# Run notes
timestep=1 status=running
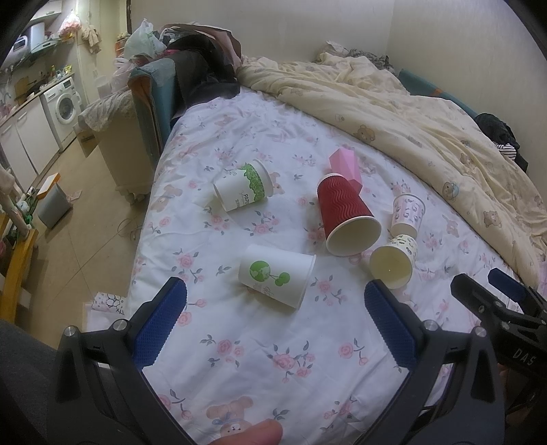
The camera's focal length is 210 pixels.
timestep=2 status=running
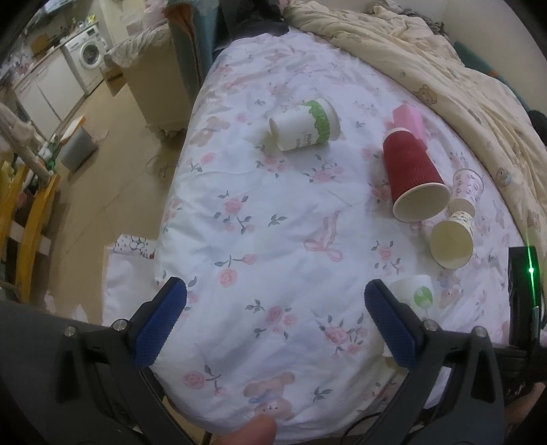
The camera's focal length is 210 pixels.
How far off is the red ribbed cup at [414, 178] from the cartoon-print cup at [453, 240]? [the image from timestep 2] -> 10.3 centimeters
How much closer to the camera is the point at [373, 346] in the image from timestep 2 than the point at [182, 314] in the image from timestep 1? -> 4.1 centimeters
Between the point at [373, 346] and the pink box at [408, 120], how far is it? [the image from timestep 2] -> 36.8 centimeters
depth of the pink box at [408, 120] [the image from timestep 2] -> 29.7 centimeters
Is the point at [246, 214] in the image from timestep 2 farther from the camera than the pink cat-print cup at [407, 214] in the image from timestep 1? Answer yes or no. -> no
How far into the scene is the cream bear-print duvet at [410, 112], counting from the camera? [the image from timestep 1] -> 68.0 centimeters
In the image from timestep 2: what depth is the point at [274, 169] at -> 27.9 centimeters
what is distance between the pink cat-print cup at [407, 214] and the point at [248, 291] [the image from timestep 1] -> 29.3 centimeters
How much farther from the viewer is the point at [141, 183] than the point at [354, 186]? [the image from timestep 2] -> 55.5 centimeters
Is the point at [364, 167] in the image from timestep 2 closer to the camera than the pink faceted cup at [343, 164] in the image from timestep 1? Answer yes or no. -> yes
